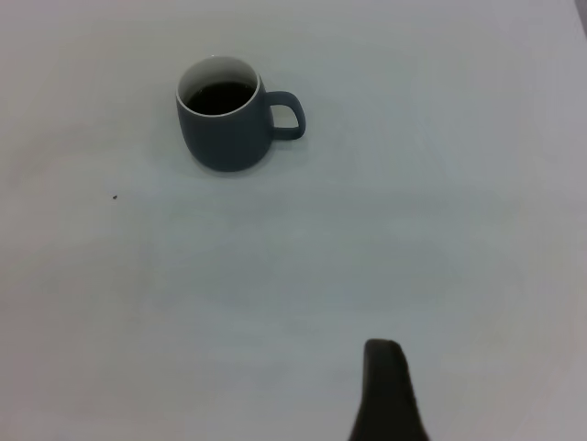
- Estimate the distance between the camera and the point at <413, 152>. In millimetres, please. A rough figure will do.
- around 586 mm
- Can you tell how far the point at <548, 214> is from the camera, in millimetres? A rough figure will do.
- around 542 mm
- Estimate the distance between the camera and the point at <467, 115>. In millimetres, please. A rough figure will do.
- around 607 mm
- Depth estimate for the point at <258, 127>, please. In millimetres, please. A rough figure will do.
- around 551 mm
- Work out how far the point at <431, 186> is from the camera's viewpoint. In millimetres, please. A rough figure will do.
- around 564 mm
